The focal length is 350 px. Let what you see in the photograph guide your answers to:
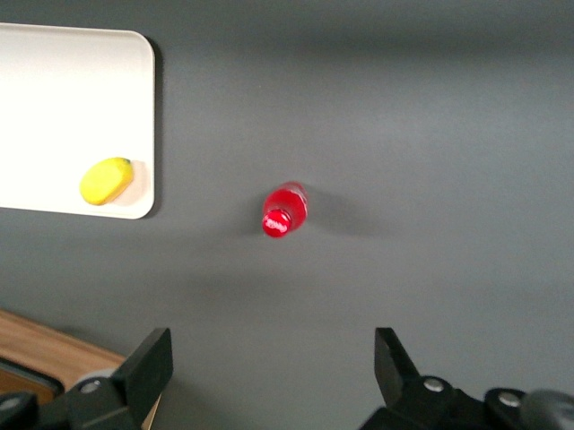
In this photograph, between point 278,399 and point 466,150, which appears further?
point 278,399

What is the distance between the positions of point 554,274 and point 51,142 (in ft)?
2.540

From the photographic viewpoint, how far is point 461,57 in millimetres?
459

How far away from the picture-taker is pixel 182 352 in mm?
566

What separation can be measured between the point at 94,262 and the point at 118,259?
41 millimetres

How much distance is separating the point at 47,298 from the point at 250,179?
0.396 m

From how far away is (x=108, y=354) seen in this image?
0.566 meters

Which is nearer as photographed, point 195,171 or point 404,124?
point 404,124

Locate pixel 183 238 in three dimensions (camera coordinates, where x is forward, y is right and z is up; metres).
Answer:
(0.530, -0.165, -0.036)

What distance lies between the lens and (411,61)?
464 millimetres

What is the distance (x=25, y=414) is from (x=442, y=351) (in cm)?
56.4

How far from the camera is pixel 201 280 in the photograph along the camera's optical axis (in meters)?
0.540

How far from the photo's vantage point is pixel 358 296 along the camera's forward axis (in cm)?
52.8

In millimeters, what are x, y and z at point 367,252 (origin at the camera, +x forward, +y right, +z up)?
(515, 113, -55)

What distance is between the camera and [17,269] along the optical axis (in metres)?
0.559

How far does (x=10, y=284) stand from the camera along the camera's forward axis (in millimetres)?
565

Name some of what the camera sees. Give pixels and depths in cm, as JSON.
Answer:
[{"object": "bottle", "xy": [284, 211], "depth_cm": 33.6}]

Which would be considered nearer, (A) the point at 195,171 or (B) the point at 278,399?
(A) the point at 195,171
